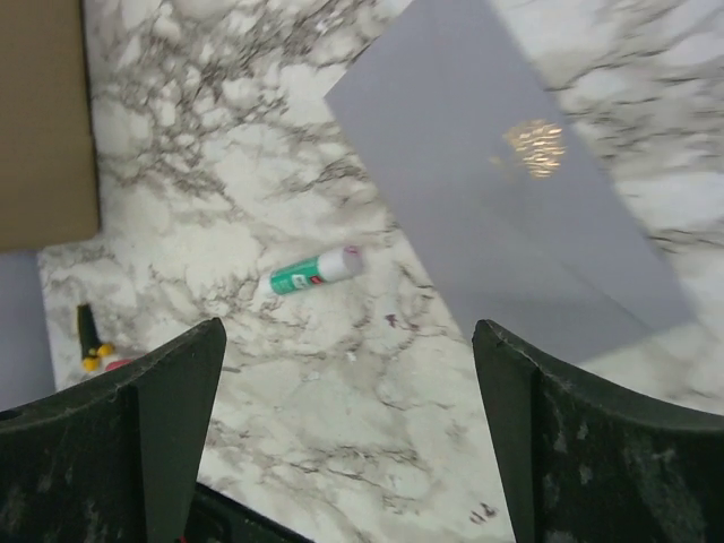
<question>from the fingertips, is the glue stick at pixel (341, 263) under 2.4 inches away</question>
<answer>Nope</answer>
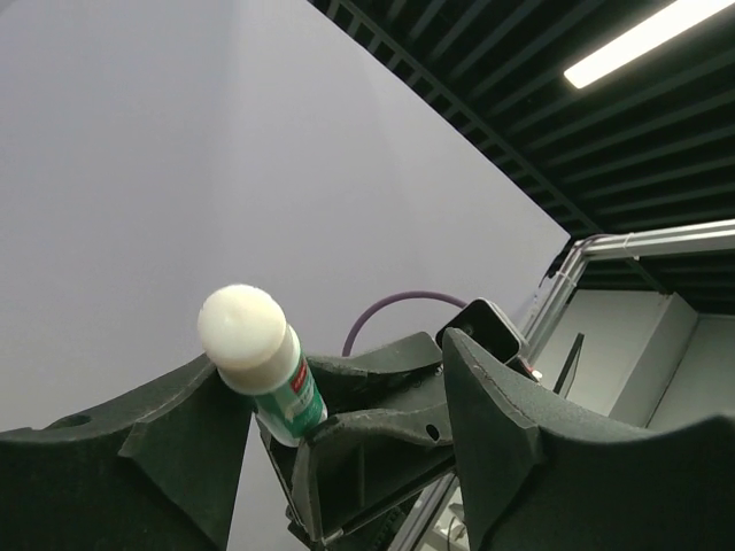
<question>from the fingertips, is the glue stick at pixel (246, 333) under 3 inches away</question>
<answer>Yep</answer>
